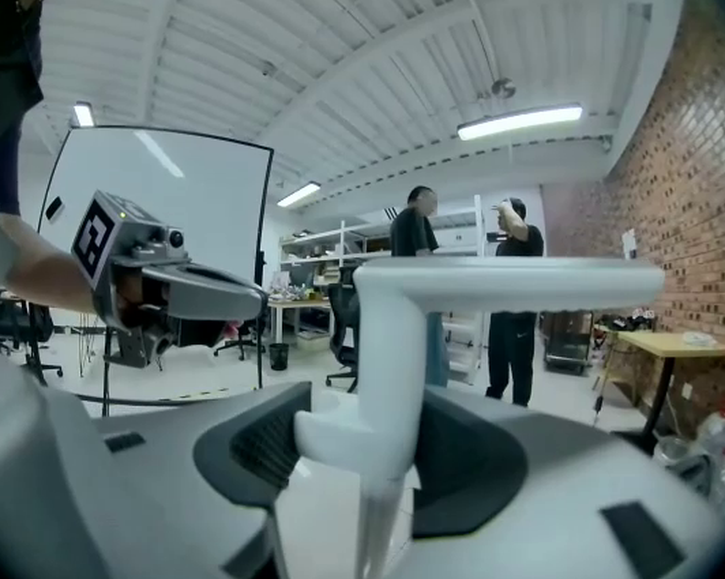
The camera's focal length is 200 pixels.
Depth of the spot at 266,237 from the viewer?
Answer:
It's 411.6 cm away.
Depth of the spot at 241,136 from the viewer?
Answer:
It's 211.3 cm away.
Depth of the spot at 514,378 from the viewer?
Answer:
It's 120.6 cm away.
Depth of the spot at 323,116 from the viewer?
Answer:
It's 189.1 cm away.
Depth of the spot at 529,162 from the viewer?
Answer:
It's 196.4 cm away.
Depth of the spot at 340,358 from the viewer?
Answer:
It's 171.6 cm away.
